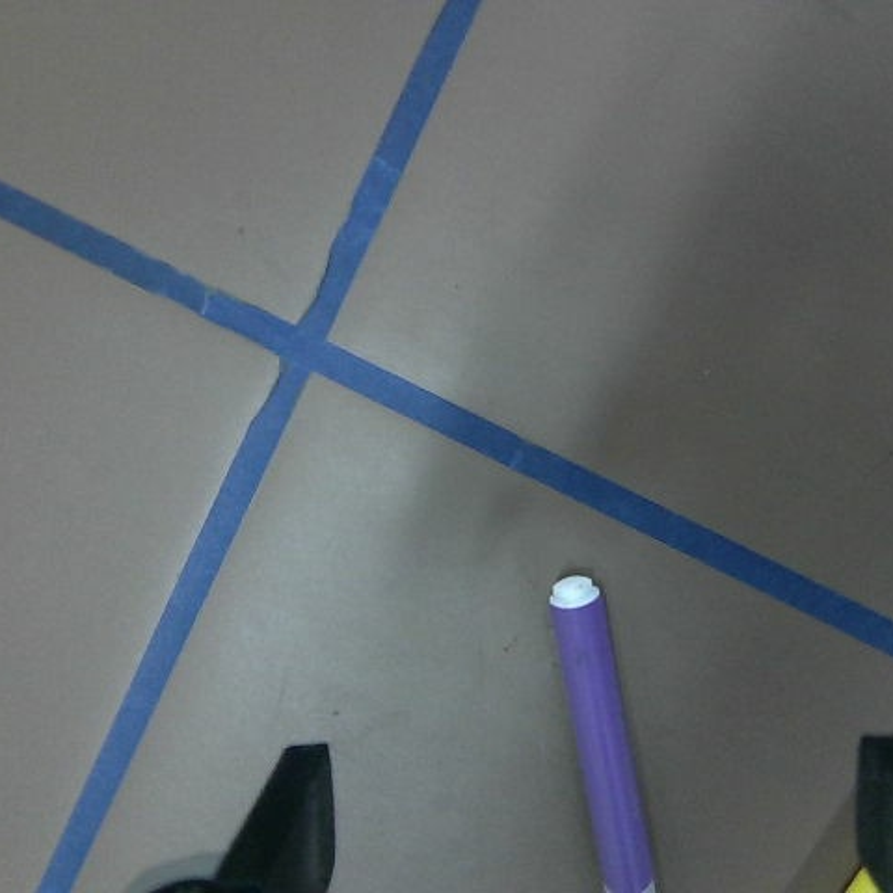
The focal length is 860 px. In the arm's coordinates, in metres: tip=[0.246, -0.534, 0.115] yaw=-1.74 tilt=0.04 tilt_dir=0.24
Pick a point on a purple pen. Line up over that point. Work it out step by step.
Purple pen: at (577, 603)
Where the gripper would land: (572, 623)
Offset right in the picture ≈ 0.002 m
Offset up in the picture ≈ 0.005 m
Picture right, in the arm's axes = (cos(yaw), sin(yaw)) = (cos(-1.74), sin(-1.74)) = (-0.168, -0.986)
Picture up, in the arm's axes = (-sin(yaw), cos(yaw)) = (0.986, -0.168)
Move = offset right * picture right + offset up * picture up = 0.002 * (-0.168, -0.986) + 0.005 * (0.986, -0.168) = (0.005, -0.003) m
Target = tip + move = (0.246, -0.534) + (0.005, -0.003) = (0.251, -0.537) m
Length of the move = sqrt(0.005^2 + (-0.003)^2) = 0.006 m
Lined up before moving (within 0.02 m)? 0.006 < 0.02, so yes
